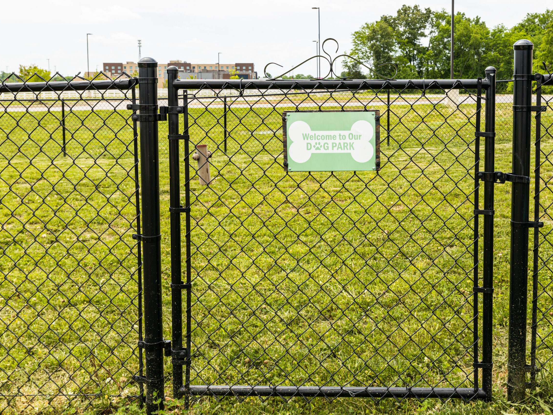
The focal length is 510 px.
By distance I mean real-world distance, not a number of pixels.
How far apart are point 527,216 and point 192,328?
225 cm

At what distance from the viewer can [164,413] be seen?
2.32 metres

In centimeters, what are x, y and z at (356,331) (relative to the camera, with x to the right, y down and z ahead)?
(54, 84, 343)

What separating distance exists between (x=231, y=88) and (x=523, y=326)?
1.73m

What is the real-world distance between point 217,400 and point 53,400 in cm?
86

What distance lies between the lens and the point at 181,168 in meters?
9.10

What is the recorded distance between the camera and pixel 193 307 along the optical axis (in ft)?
12.5

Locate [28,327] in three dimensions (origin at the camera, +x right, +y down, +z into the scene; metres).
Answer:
(-1.39, 0.67, 2.85)

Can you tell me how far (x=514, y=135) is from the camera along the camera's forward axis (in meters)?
2.25

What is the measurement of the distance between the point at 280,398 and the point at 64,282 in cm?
223

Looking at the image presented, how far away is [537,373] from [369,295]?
61.6 inches

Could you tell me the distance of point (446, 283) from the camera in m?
4.12

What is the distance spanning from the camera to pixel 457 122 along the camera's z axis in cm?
1469

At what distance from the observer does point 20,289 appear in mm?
4151

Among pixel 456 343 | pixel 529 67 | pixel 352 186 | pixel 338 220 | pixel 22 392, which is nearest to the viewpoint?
pixel 529 67

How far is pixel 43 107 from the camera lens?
70.1 feet

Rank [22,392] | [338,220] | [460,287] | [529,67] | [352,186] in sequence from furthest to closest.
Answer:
1. [352,186]
2. [338,220]
3. [460,287]
4. [22,392]
5. [529,67]

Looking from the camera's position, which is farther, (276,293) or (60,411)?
(276,293)

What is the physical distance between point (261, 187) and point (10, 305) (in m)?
4.44

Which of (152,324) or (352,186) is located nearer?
(152,324)

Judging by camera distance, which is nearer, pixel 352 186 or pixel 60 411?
pixel 60 411

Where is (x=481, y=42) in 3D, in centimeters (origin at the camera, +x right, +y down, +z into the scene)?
(2009, -1613, 4960)

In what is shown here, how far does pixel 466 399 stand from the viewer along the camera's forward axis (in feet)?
8.04
